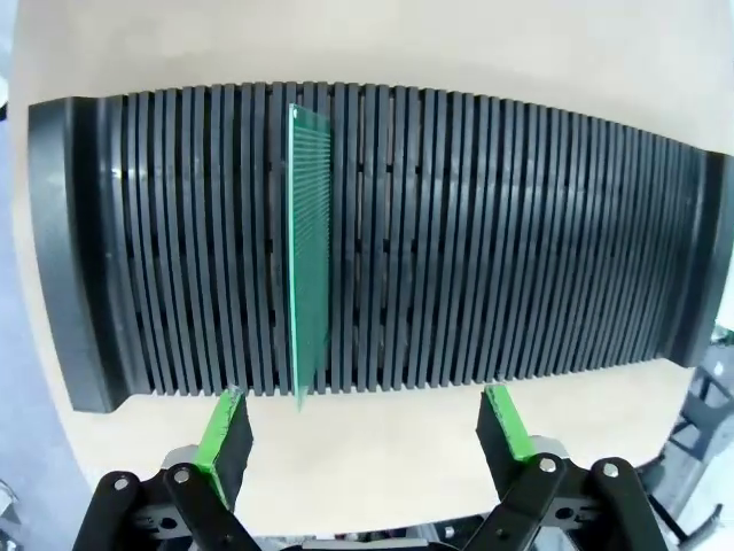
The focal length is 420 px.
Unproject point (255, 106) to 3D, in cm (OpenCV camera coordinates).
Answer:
(-5.6, -8.9, 19.3)

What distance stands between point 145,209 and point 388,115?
0.14 meters

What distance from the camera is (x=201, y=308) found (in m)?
0.22

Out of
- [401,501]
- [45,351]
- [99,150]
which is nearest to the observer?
[99,150]

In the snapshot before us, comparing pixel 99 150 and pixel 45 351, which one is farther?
pixel 45 351

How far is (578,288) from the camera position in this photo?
0.25 meters

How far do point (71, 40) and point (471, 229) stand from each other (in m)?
0.27

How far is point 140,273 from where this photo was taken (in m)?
0.21

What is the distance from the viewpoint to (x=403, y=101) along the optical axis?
8.03 inches

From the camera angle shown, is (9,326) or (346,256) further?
(9,326)

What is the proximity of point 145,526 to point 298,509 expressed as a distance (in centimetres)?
24.7

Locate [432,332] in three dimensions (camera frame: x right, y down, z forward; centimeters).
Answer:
(4.1, 3.1, 25.0)

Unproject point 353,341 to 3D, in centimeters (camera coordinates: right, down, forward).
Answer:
(-0.7, 3.5, 24.4)

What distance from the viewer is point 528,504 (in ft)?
0.27

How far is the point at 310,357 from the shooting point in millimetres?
195

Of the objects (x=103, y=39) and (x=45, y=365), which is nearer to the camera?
(x=103, y=39)

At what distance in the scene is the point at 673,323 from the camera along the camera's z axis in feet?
0.91

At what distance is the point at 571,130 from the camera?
8.72 inches

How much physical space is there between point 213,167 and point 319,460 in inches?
8.37

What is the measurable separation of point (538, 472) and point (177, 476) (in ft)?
0.30

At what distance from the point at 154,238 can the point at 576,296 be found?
0.26 meters

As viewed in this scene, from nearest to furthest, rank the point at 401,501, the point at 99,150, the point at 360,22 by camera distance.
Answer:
1. the point at 99,150
2. the point at 360,22
3. the point at 401,501

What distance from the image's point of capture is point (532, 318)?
0.827 ft
